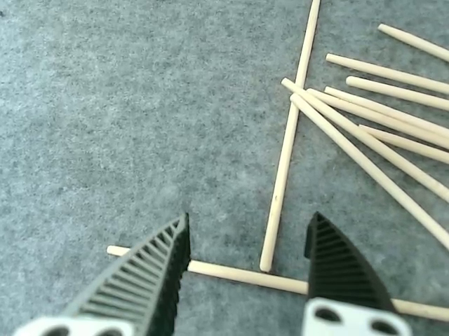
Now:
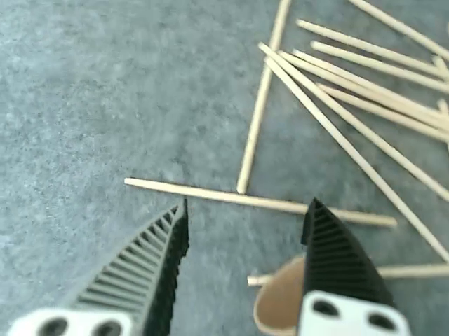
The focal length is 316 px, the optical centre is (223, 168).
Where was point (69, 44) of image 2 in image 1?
[60, 86]
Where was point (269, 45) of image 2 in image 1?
[294, 81]
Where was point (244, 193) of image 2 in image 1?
[269, 272]
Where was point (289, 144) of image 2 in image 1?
[327, 201]
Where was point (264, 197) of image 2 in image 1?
[296, 275]
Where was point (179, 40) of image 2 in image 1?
[187, 81]
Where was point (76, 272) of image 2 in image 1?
out of view
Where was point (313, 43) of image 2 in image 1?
[349, 79]
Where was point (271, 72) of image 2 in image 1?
[299, 112]
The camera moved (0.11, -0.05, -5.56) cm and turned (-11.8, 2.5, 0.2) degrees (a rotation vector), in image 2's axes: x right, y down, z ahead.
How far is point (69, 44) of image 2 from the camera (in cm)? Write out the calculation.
Same point in image 1: (60, 86)
Lens distortion: small
With the camera's turn undone = (60, 86) rotated by (11.8, -2.5, -0.2) degrees = (27, 9)
Disparity in x = 27 - 69 = -42 px
Pixels from centre = 27 - 223 = -196 px
Depth = (focal length × move right - pixels from centre × move ahead) / disparity = (316 × 0.11 - (-196) × (-5.56)) / (-42) = (34.76 - 1089.76) / (-42) = -1055 / (-42) = 25.1 cm
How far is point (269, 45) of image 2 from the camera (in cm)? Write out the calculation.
Same point in image 1: (294, 81)
Lens distortion: small
With the camera's turn undone = (294, 81) rotated by (11.8, -2.5, -0.2) degrees = (284, 7)
Disparity in y = 7 - 45 = -38 px
Pixels from centre = 7 - 168 = -161 px
Depth = (focal length × move down - pixels from centre × move ahead) / disparity = (316 × (-0.05) - (-161) × (-5.56)) / (-38) = (-15.8 - 895.16) / (-38) = -910.96 / (-38) = 24.0 cm
